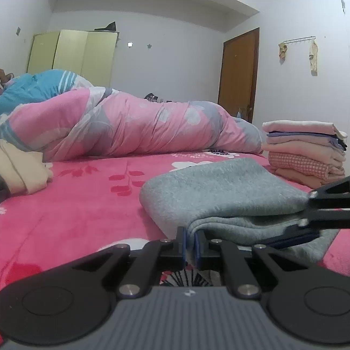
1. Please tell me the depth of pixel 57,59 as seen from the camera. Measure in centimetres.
~165.6 cm.
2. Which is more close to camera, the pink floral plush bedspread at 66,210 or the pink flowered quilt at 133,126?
The pink floral plush bedspread.
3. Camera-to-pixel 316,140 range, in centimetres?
~55.1 cm.
